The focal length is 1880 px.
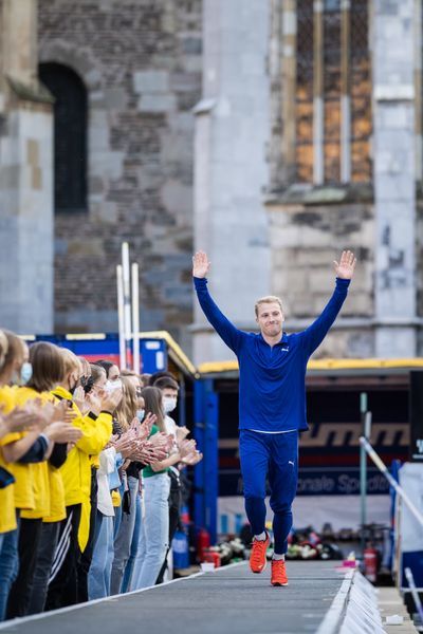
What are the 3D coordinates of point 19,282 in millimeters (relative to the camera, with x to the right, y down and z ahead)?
(-2840, -508, 27766)

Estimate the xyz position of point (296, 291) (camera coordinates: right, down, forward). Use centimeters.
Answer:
(136, -41, 2989)

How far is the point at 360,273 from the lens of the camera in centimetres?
2962

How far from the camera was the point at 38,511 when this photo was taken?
9195 millimetres

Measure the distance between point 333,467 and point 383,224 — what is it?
5892 millimetres

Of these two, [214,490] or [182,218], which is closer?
[214,490]

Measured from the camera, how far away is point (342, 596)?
411 inches

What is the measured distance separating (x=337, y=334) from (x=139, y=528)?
1628 centimetres

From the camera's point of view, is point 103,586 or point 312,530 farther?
point 312,530

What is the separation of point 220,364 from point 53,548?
14.3 m

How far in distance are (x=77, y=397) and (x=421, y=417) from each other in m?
8.75

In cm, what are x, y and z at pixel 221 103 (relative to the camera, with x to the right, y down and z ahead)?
(16, -346, 3028)

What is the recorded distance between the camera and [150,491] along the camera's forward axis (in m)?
13.8

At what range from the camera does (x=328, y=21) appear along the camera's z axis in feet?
99.8

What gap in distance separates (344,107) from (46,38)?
706 cm

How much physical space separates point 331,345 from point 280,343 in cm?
1811

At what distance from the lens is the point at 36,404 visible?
8898mm

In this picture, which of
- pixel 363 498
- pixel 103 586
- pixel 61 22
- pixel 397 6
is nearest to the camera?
pixel 103 586

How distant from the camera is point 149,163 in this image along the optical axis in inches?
1363

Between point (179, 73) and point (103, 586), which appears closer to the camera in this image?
point (103, 586)

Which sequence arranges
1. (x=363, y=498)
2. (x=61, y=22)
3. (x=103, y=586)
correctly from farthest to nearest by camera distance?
(x=61, y=22)
(x=363, y=498)
(x=103, y=586)

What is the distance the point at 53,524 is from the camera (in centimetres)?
963

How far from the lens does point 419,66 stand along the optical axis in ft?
98.0
